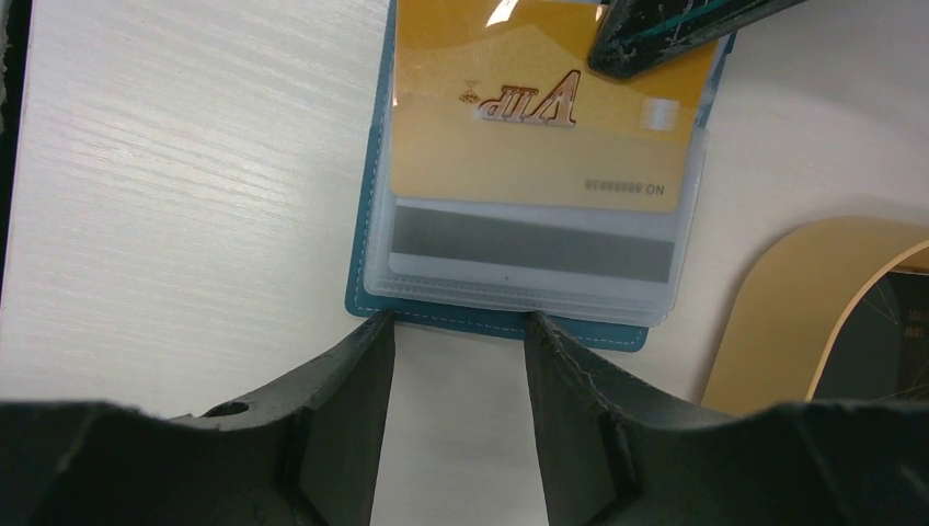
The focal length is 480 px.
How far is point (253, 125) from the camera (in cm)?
13.1
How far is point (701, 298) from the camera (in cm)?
17.0
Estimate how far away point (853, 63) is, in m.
0.15
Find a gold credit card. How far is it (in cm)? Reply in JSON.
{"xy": [520, 130], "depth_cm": 12.7}
